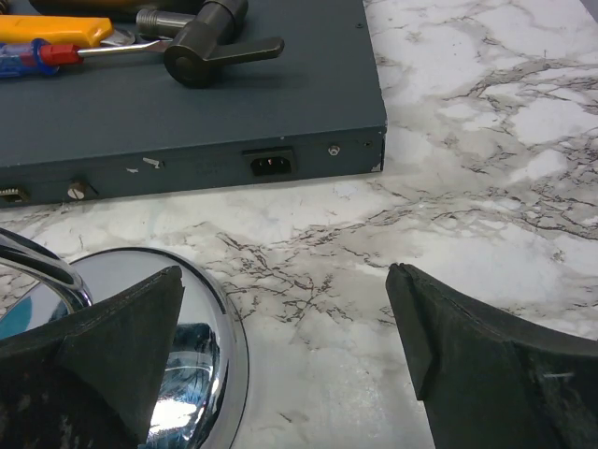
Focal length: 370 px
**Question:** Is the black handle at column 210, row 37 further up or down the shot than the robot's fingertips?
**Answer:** Up

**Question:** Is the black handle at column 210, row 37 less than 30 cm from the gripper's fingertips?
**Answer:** Yes

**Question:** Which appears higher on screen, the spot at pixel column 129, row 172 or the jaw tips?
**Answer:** The spot at pixel column 129, row 172

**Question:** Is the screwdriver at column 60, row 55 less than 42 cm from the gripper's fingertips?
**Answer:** Yes

